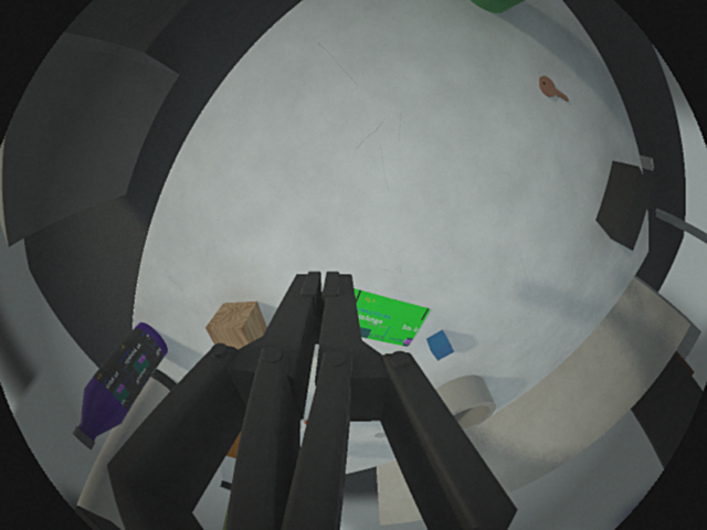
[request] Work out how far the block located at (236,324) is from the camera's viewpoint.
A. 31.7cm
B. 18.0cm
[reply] B
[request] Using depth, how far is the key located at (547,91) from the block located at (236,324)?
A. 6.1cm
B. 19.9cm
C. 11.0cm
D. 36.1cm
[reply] D
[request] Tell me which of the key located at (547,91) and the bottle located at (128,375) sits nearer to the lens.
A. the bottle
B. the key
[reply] B
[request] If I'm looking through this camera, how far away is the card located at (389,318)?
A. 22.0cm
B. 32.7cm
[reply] A
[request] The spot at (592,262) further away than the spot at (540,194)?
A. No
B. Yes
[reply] B
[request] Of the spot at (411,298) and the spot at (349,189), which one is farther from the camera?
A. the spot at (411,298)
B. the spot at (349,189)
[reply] A
